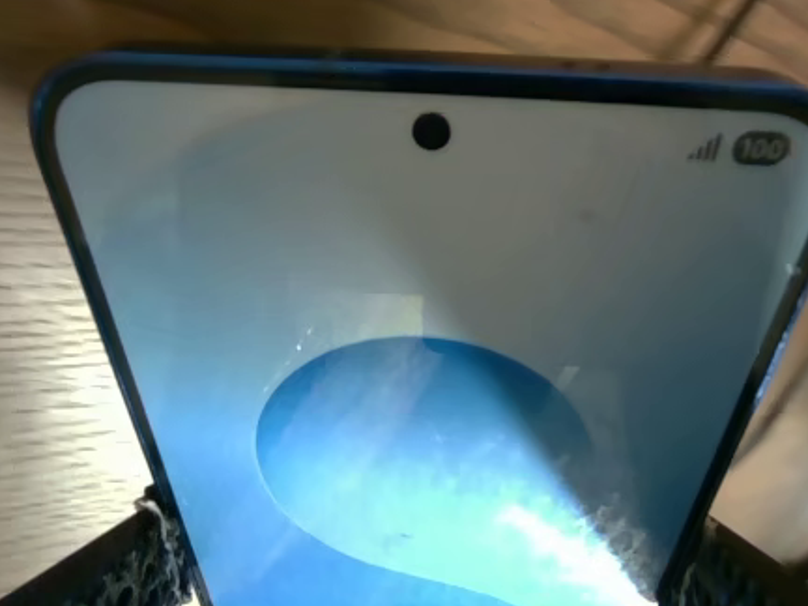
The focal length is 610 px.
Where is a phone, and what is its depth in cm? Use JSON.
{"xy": [449, 264], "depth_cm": 6.8}
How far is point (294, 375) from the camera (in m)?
0.077
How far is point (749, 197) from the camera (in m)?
0.061
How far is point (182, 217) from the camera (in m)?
0.068
